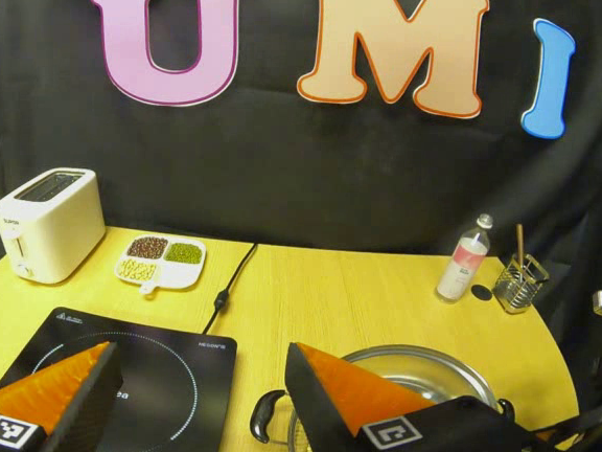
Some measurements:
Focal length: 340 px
The estimated depth of the induction cooktop near 162,394 from the camera is 298 mm.
The estimated depth of pixel 306,373 from the camera is 131 mm.
The estimated depth of pixel 1,308 from the camera is 366 mm.
The estimated depth of the worktop near 350,300 from the camera is 570 mm.
The estimated depth of pixel 329,107 from the camera is 536 mm.
The estimated depth of pixel 149,411 from the camera is 274 mm.
